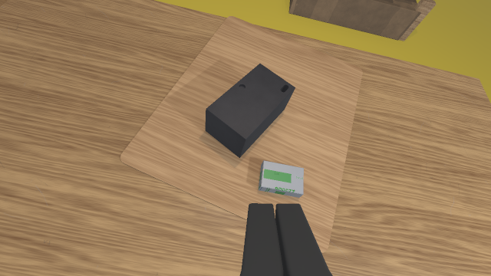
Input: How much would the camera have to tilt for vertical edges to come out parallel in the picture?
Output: Around 59°.
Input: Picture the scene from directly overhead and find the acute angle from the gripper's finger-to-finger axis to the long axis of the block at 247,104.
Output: Around 52°.
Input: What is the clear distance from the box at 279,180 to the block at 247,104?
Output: Around 3 cm.
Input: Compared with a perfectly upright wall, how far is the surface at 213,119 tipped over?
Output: Around 1°.
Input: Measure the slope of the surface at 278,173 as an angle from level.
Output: Around 0°.
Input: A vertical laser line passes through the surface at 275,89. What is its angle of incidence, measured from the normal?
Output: Around 0°.
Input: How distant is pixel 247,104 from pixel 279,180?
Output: Around 12 cm.
